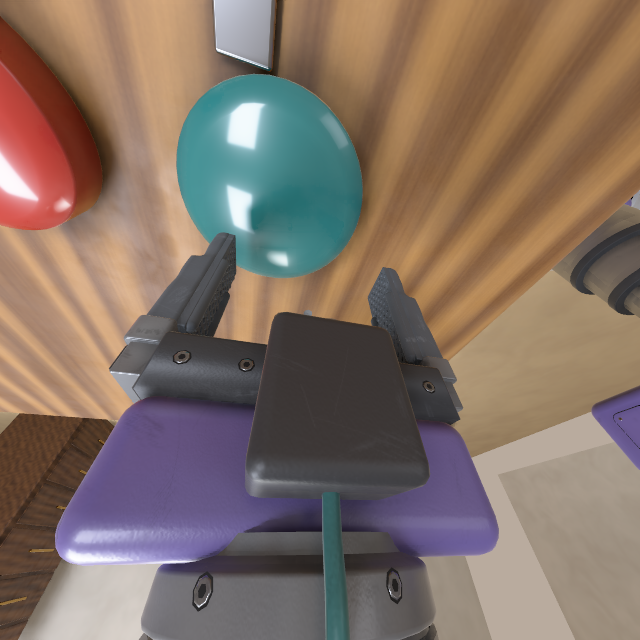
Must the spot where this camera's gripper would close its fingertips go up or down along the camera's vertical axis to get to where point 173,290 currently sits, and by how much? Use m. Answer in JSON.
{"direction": "down", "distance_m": 0.022}

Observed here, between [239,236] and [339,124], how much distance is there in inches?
3.52

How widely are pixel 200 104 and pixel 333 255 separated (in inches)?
4.38

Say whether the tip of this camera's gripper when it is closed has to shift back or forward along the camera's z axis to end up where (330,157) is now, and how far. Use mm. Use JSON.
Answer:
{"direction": "back", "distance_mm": 27}

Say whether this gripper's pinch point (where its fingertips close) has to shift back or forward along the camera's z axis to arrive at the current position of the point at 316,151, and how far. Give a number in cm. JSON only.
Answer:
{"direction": "back", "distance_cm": 2.9}

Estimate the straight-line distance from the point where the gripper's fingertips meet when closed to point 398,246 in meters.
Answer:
0.10

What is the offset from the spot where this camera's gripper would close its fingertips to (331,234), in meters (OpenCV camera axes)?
(0.015, -0.025, 0.004)

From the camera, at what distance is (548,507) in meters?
3.73

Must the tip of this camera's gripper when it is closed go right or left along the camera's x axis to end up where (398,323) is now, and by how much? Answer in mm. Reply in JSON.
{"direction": "right", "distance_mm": 48}

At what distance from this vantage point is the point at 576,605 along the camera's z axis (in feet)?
10.66

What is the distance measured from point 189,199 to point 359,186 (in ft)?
0.35

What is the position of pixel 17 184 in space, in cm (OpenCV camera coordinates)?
(-17.9, -8.0, 13.5)

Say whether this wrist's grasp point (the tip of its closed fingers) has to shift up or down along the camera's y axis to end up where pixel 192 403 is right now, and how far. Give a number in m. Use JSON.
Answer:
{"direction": "down", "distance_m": 0.055}

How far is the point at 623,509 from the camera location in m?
2.98

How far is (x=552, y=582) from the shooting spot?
353.5 cm

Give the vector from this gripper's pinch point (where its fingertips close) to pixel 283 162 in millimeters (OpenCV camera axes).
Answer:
(-13, -55, -26)

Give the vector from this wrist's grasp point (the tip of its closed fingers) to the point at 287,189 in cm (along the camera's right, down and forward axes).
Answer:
(-1.2, -4.5, -1.6)

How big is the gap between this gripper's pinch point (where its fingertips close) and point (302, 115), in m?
0.08

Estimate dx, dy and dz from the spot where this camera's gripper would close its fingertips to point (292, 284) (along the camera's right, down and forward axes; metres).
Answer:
(-0.021, -0.002, 0.081)

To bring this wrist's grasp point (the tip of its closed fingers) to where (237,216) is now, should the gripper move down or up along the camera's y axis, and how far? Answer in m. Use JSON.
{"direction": "up", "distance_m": 0.034}
